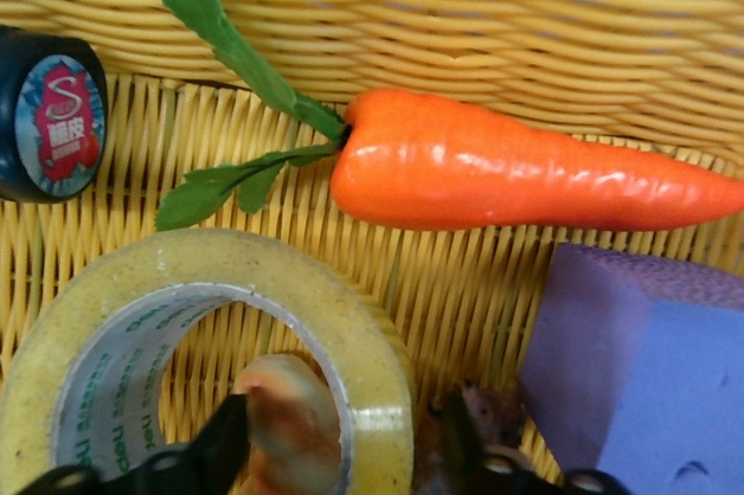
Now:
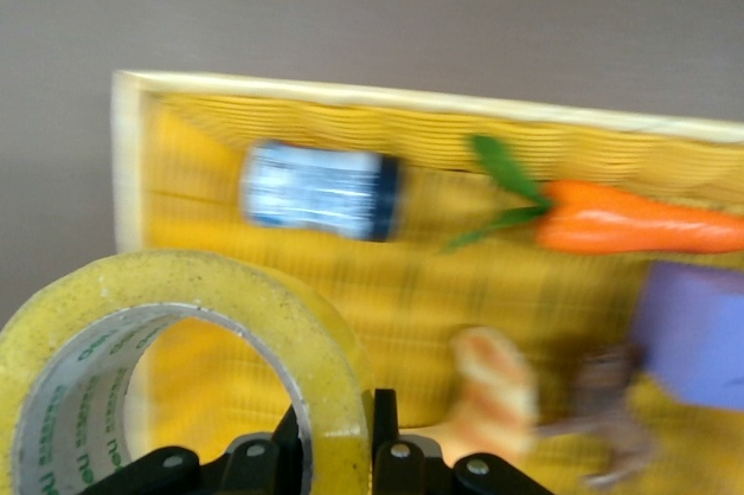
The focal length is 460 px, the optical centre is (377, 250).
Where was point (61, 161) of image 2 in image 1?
out of view
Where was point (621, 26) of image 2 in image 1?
out of view
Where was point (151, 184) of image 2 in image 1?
out of view
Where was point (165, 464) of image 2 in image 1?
on the gripper
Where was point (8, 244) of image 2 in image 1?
out of view
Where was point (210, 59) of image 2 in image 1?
out of view
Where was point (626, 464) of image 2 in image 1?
out of view
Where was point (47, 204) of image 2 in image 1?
out of view
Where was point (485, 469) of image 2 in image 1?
on the gripper
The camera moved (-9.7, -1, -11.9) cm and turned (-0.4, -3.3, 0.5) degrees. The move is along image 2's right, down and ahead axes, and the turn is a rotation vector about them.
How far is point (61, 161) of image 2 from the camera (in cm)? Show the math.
Same point in image 1: out of view, so can't triangulate
Estimated depth ≈ 28.8 cm
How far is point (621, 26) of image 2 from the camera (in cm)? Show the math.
Same point in image 1: out of view, so can't triangulate
Estimated depth ≈ 25.7 cm
